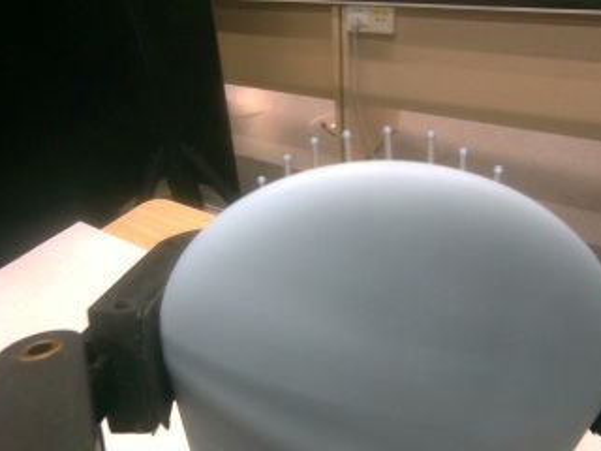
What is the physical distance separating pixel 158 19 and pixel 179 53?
102 millimetres

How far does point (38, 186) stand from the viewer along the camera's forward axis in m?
1.19

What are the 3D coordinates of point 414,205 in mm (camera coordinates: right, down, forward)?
(18, -3, 62)

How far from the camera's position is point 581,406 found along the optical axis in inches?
2.55

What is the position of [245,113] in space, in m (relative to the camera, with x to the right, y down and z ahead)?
(-0.326, -0.668, 2.455)

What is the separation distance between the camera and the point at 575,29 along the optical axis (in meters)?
1.10

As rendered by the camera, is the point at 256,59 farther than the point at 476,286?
Yes

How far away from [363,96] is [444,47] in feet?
1.16

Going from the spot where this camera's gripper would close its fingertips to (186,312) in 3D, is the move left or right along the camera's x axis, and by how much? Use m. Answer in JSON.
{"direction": "left", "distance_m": 0.034}

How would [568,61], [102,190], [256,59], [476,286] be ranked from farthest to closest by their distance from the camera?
[256,59] > [102,190] > [568,61] > [476,286]

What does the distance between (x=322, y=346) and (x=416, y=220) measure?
0.079 ft

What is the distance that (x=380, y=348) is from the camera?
6.2 cm

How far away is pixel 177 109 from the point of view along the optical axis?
1.36 metres

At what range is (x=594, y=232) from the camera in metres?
1.39

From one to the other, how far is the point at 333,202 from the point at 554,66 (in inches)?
56.11

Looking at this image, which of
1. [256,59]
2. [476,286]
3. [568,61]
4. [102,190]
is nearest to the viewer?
[476,286]

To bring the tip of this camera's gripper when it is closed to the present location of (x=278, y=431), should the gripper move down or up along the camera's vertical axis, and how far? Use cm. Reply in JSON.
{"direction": "down", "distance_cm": 2.7}

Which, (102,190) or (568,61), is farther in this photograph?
(102,190)

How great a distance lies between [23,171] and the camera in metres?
1.14

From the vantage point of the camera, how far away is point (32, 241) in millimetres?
1226

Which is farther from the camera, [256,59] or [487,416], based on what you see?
[256,59]

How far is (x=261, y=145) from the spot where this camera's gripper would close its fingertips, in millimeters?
2048

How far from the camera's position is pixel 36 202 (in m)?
1.19

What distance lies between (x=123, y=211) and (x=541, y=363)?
1516mm

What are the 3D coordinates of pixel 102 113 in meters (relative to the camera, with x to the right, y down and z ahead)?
(-0.596, -0.338, 1.258)

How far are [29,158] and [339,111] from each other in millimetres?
1063

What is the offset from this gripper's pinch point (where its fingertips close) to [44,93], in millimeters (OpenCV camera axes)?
(-696, -360, 1005)
